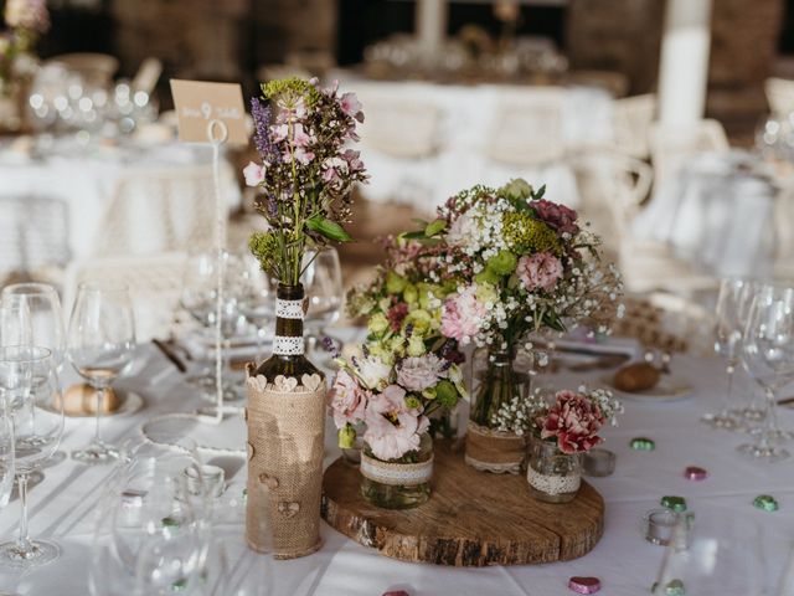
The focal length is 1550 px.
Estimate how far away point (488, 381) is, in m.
1.874
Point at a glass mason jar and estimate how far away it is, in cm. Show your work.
Position in the image: (398, 477)
Endpoints: (361, 491), (432, 465)
Apparent size = √((432 - 361)² + (491 - 465)²) = 76 px
Real size ≈ 8.5 cm
Depth = focal length · real size / apparent size = 1550 · 8.5 / 76 = 173.4 cm
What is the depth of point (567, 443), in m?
1.737
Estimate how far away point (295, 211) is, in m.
1.642
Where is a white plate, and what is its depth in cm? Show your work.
Position in the image: (123, 409)
Endpoints: (39, 406), (143, 401)
Apparent size = √((143 - 39)² + (406 - 401)²) = 104 px
Real size ≈ 14.2 cm
Depth = focal length · real size / apparent size = 1550 · 14.2 / 104 = 211.6 cm
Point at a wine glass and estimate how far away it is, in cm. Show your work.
Position in the image: (101, 349)
Endpoints: (96, 463), (104, 282)
Apparent size = √((104 - 96)² + (463 - 282)²) = 181 px
Real size ≈ 23.2 cm
Depth = focal length · real size / apparent size = 1550 · 23.2 / 181 = 198.7 cm
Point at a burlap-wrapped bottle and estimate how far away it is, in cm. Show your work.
Position in the image: (285, 440)
Endpoints: (281, 556), (288, 286)
Apparent size = √((288 - 281)² + (556 - 286)²) = 270 px
Real size ≈ 28.8 cm
Depth = focal length · real size / apparent size = 1550 · 28.8 / 270 = 165.3 cm
